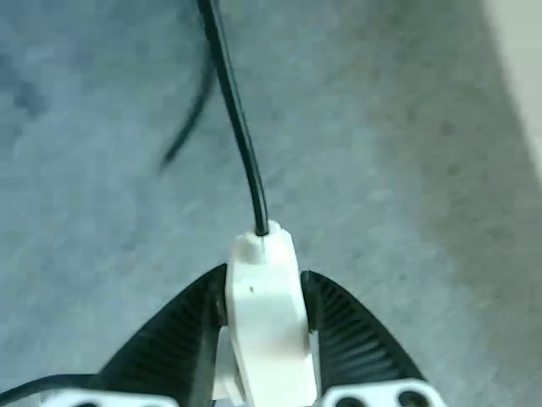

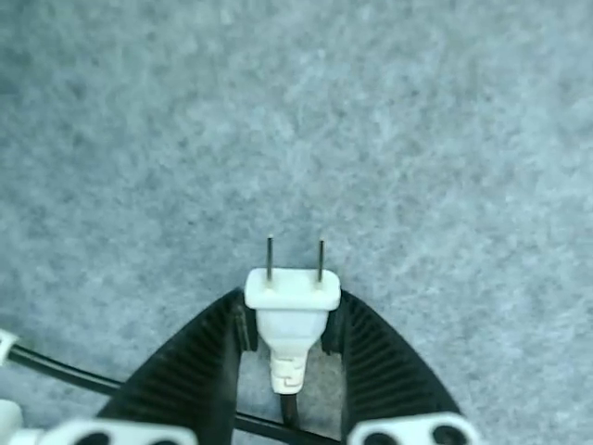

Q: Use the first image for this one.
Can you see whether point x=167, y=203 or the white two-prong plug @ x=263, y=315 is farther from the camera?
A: point x=167, y=203
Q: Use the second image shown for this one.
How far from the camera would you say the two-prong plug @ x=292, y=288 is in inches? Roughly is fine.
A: 4
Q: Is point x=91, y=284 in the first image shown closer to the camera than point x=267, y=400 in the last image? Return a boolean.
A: false
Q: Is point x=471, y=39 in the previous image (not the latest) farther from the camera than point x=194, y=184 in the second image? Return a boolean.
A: true
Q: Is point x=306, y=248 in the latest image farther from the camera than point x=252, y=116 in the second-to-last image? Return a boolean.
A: false
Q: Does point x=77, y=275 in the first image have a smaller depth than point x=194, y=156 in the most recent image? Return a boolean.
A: false
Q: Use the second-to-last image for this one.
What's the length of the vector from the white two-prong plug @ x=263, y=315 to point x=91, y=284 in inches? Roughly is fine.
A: 5
